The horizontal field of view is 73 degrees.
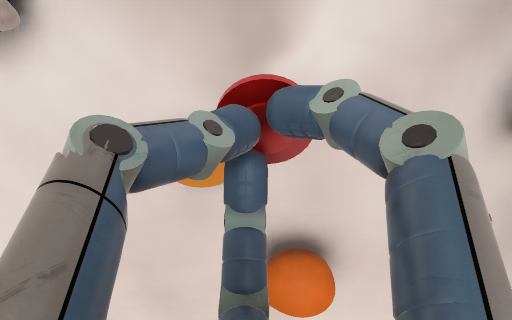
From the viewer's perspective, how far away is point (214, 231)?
0.960ft

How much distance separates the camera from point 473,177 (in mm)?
67

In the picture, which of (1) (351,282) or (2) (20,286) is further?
(1) (351,282)

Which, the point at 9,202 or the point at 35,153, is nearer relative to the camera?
the point at 35,153

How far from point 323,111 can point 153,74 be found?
0.422 ft

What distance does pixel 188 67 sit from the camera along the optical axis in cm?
19.5

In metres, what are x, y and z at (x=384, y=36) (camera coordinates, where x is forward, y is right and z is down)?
(0.183, 0.068, -0.066)

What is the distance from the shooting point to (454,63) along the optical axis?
0.633 feet

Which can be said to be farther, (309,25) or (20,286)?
(309,25)

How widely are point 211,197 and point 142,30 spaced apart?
0.429 feet

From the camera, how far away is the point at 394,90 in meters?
0.20

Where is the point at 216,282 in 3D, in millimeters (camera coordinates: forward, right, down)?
(347, -40, 123)

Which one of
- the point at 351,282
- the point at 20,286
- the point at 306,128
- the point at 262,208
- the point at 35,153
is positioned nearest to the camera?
the point at 20,286

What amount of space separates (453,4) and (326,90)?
11.4 centimetres

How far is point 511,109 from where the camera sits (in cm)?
21.3

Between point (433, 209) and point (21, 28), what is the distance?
0.687 ft

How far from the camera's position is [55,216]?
0.06 m

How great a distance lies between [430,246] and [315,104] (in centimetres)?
5.8

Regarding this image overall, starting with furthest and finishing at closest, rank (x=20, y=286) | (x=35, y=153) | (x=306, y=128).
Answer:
(x=35, y=153)
(x=306, y=128)
(x=20, y=286)

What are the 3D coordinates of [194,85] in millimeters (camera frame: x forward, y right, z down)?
(202, -36, -44)

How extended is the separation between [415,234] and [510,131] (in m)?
0.21

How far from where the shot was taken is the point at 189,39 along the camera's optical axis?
184mm

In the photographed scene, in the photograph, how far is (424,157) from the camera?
72 mm
